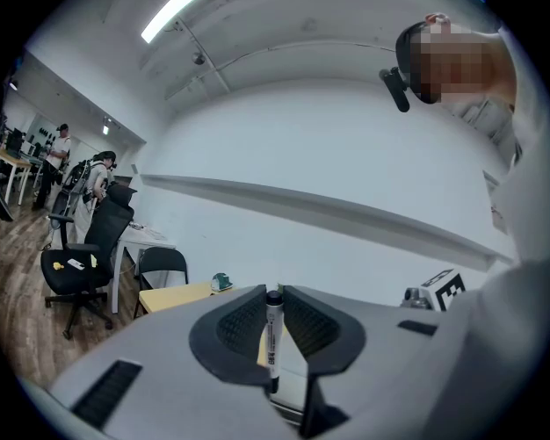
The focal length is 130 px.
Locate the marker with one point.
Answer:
(271, 347)

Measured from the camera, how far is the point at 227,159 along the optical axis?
43.05 inches

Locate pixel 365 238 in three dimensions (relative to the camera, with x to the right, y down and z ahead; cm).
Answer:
(59.1, 12.1, 77.2)

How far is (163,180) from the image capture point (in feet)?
5.522

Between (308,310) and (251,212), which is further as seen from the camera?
(251,212)

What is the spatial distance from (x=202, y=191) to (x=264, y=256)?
3.188 ft

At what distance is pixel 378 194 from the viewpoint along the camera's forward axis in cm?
66.8

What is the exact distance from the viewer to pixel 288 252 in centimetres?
89.0

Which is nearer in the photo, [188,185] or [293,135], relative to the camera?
[293,135]

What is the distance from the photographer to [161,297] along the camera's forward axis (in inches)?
17.92

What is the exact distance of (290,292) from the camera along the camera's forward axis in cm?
9.5

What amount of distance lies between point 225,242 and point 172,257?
514mm

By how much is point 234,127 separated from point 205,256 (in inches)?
52.97

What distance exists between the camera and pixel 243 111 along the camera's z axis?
4.210 ft

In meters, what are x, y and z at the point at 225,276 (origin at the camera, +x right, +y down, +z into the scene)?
(-0.352, 0.399, 0.868)

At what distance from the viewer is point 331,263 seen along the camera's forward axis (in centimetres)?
79.5

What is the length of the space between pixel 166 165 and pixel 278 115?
1.649 meters

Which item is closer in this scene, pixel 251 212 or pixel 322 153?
pixel 322 153
